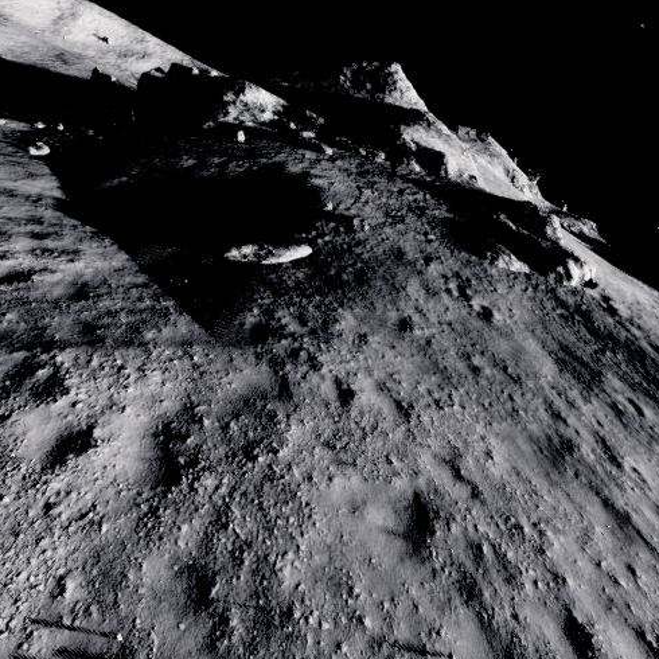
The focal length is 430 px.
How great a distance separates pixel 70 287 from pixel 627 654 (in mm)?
9256

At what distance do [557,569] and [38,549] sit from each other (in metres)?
5.87

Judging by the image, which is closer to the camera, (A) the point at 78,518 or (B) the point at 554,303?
(A) the point at 78,518

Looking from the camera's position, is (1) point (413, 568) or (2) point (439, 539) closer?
(1) point (413, 568)

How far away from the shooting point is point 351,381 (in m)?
7.64

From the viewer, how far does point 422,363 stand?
941 centimetres

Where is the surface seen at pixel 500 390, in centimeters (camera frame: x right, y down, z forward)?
(368, 134, 959)

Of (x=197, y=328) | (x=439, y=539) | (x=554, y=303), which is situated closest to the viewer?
(x=439, y=539)

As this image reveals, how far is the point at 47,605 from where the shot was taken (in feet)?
10.5

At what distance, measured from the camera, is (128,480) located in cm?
435

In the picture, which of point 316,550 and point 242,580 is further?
point 316,550

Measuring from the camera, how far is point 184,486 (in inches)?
179

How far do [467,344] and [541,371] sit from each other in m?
2.00

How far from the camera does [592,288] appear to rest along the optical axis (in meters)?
21.0

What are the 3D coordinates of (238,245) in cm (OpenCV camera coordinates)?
(-250, -228, 1164)

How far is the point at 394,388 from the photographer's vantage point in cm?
804

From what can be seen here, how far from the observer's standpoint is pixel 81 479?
4.12 metres

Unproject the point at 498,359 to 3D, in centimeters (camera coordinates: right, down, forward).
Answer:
(416, 77, 1103)

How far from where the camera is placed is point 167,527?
13.4 feet

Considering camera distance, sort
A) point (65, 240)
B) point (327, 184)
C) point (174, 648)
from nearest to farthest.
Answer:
point (174, 648)
point (65, 240)
point (327, 184)

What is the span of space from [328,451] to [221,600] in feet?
7.94

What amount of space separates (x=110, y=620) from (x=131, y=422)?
2160mm

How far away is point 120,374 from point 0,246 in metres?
4.42
